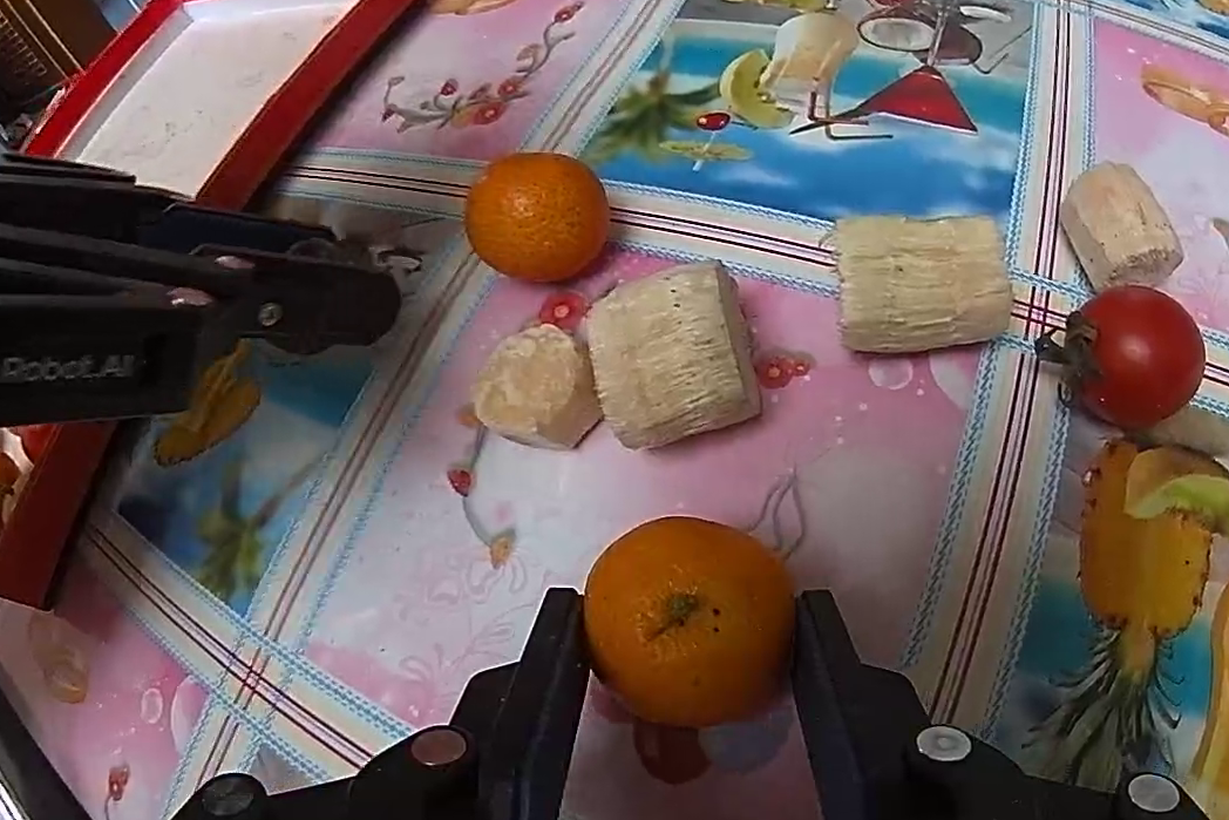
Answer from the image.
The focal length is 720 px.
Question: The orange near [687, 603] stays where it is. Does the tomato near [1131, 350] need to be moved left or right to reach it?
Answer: left

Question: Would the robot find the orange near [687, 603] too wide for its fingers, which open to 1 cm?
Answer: yes

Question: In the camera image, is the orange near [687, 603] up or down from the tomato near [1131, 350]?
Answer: down

